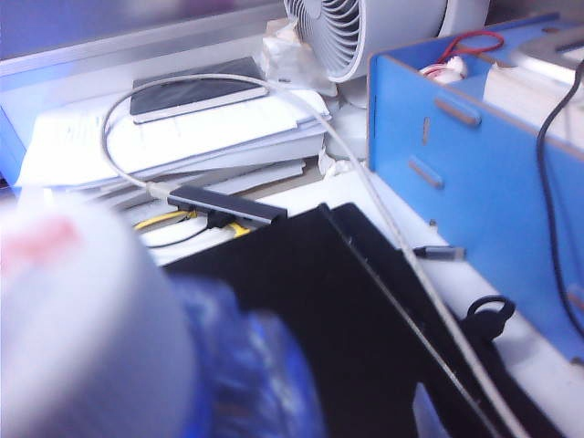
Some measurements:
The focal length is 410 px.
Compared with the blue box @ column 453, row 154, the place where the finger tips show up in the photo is lower.
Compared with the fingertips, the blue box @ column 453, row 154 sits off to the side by 11.5 cm to the right.
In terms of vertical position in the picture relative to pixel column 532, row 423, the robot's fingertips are further up.
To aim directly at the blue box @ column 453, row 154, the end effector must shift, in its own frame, down.
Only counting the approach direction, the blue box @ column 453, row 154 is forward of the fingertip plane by 21.6 cm.
